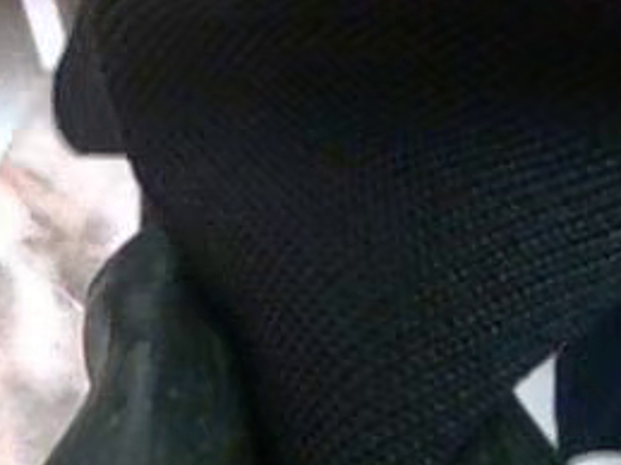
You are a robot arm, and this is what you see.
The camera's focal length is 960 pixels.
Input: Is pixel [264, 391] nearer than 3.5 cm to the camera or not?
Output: nope
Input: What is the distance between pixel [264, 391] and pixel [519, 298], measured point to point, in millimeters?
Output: 18 mm
